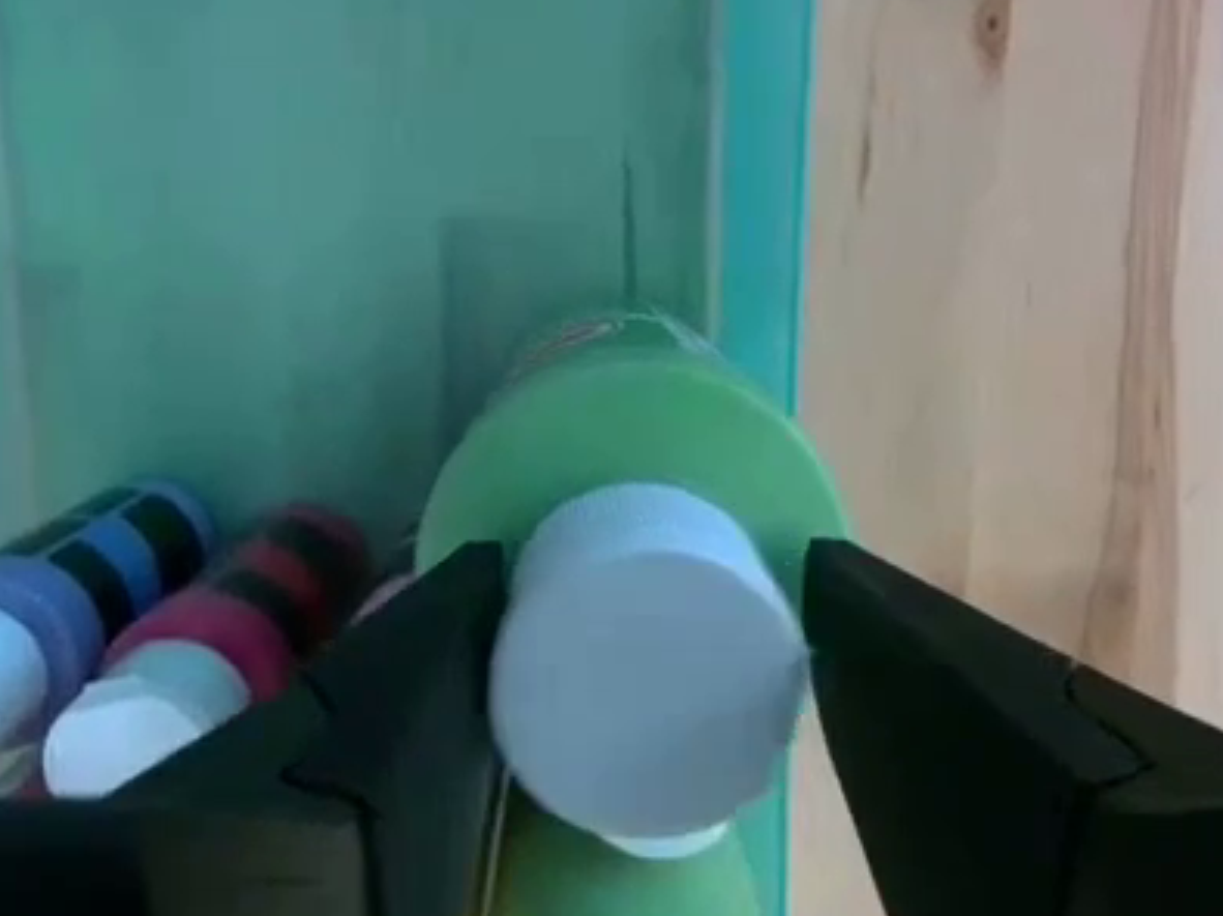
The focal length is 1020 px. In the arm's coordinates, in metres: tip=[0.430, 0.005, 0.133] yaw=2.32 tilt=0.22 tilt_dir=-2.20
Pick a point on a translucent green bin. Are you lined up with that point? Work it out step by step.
Translucent green bin: at (215, 212)
Going straight down, the gripper lands at: (679, 592)
Error right in the picture ≈ -0.104 m
Error up in the picture ≈ 0.049 m
Picture right, in the arm's axes = (cos(yaw), sin(yaw)) = (cos(2.32), sin(2.32)) = (-0.681, 0.732)
Picture up, in the arm's axes = (-sin(yaw), cos(yaw)) = (-0.732, -0.681)
Move = error right · picture right + error up · picture up = -0.104 · (-0.681, 0.732) + 0.049 · (-0.732, -0.681) = (0.035, -0.109) m
Target = tip + move = (0.430, 0.005) + (0.035, -0.109) = (0.465, -0.104) m
Distance to move = √(0.035² + (-0.109)²) = 0.114 m
Lined up (within 0.02 m)? 0.114 ≥ 0.02, so no
